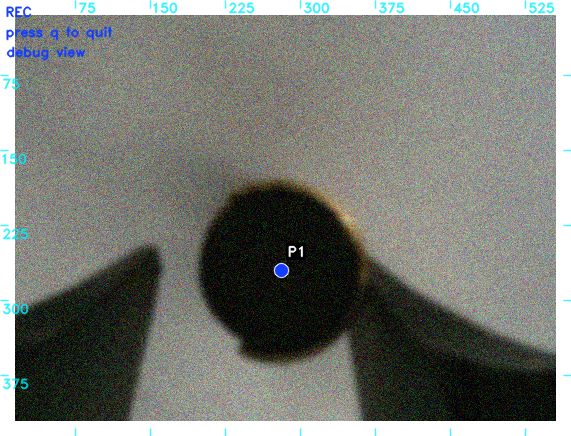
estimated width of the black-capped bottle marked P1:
4.4 centimetres
